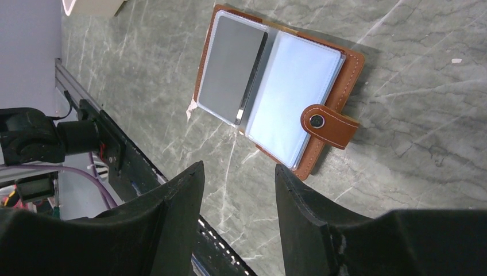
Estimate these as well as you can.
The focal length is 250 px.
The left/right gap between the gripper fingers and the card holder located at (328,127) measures 5.9 cm to the right.
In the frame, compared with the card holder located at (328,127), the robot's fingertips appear lower.
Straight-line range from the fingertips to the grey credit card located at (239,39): 12.1 cm.
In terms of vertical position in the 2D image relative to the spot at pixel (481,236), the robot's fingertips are further up.
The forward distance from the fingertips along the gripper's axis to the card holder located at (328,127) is 2.9 cm.
